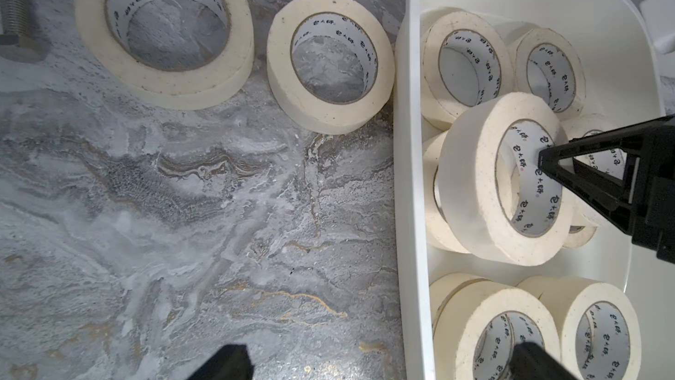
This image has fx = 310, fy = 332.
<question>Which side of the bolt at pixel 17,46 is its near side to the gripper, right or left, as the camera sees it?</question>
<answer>Right</answer>
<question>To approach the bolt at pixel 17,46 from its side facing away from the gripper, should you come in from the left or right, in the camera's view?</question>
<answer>Left</answer>
